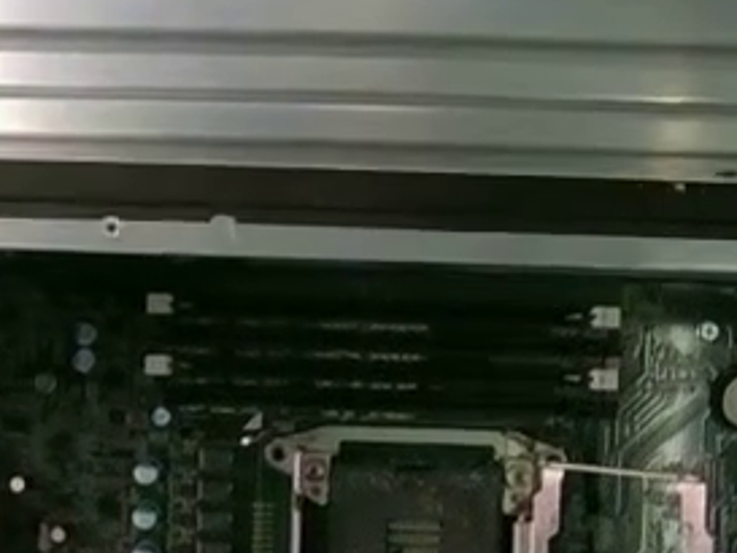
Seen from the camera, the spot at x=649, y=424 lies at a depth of 37.3 cm.
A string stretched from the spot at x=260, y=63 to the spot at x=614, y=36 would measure 13.1 cm.
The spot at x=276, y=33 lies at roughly 39.9 cm from the camera.
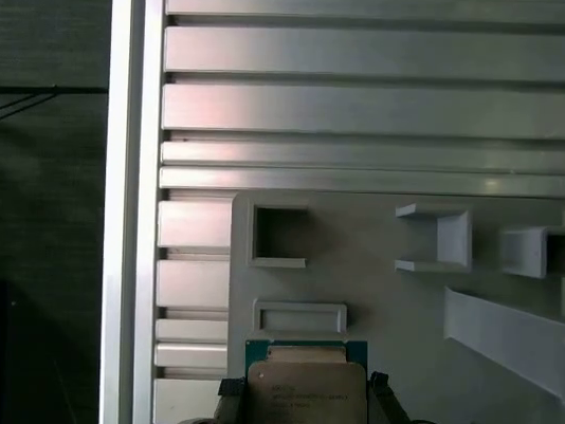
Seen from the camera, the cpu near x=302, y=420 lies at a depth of 14.5 cm.
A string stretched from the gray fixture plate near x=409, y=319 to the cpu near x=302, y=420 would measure 14.7 cm.
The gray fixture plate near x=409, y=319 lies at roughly 27.1 cm from the camera.
